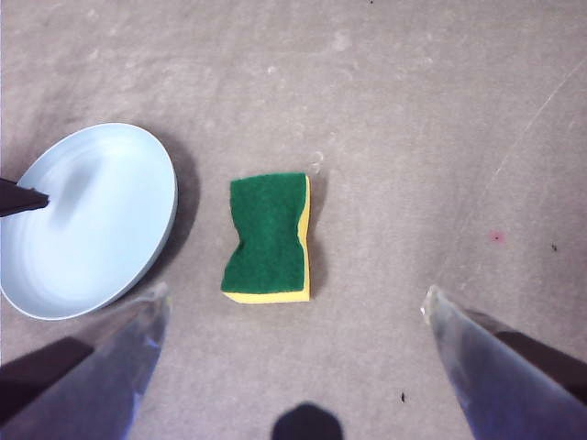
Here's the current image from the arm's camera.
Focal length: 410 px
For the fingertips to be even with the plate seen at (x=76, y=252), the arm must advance 25cm.
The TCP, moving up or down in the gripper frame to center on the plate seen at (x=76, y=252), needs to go 10cm down.
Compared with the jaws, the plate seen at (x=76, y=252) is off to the left.
